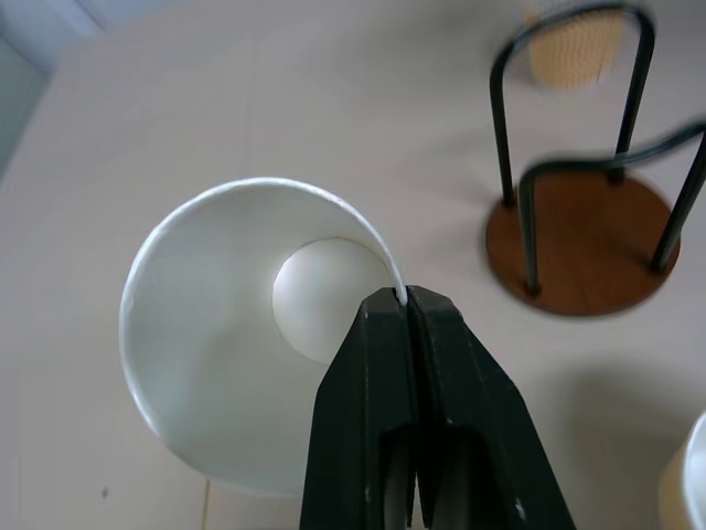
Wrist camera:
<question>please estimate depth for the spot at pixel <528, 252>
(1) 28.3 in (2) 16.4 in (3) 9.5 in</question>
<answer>3</answer>
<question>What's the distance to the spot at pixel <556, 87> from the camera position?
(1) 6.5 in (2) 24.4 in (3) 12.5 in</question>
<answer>3</answer>
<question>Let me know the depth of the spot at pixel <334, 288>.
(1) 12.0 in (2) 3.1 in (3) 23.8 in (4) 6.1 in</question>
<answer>4</answer>
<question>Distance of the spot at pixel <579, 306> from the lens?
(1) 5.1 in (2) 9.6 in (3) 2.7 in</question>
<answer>2</answer>
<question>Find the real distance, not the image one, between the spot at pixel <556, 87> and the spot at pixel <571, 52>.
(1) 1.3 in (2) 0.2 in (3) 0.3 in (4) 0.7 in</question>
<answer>1</answer>
